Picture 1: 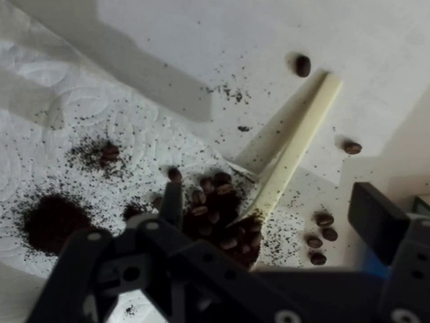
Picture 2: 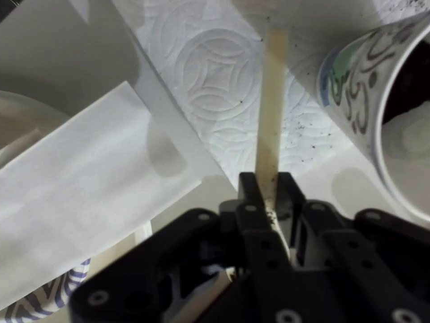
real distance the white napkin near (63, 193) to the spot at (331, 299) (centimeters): 17.6
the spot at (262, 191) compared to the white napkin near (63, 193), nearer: spot at (262, 191)
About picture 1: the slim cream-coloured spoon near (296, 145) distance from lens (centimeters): 19.3
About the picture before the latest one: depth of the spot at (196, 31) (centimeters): 16.8
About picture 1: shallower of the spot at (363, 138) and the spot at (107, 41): spot at (107, 41)
